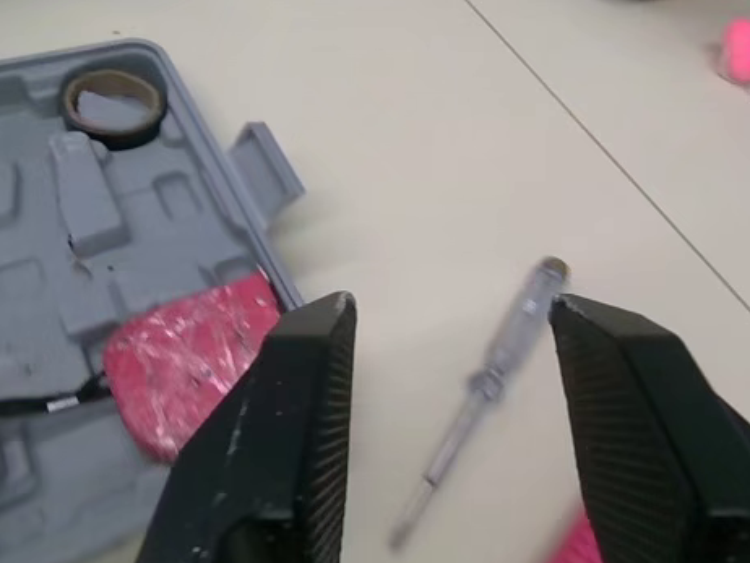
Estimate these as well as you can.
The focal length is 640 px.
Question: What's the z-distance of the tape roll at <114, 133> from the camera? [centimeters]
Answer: 25.2 centimeters, roughly.

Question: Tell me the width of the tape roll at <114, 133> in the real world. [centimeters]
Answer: I'd put it at 4.5 centimeters.

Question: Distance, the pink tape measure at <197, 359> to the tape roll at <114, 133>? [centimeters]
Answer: About 10.9 centimeters, straight-line.

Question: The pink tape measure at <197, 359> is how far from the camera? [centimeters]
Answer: Around 20.1 centimeters.

